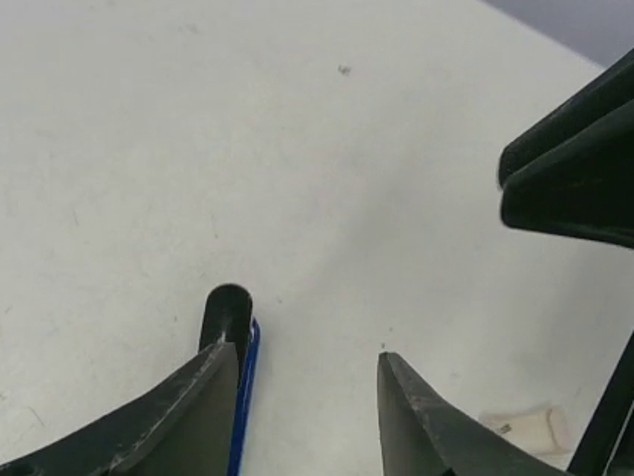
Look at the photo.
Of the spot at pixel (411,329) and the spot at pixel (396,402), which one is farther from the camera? The spot at pixel (411,329)
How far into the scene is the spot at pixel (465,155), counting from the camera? 20.2 inches
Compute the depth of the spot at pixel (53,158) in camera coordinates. 18.2 inches
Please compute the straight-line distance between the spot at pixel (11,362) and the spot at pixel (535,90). 19.4 inches
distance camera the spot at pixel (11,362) 14.7 inches
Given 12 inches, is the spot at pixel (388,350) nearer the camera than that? Nope
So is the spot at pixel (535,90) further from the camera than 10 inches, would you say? Yep
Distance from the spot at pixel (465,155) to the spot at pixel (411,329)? 6.8 inches
